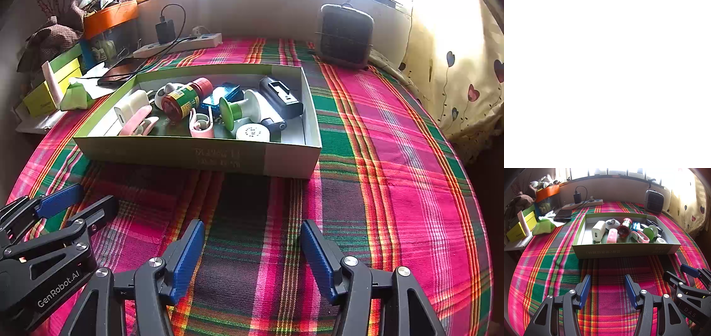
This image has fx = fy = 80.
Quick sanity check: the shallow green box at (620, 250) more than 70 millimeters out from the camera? Yes.
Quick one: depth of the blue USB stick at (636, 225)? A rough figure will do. About 197 millimeters.
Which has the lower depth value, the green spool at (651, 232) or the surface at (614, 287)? The surface at (614, 287).
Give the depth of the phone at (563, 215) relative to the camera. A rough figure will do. About 271 millimeters.
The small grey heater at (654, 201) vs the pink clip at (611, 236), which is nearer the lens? The pink clip.
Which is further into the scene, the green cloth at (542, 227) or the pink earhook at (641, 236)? The green cloth.
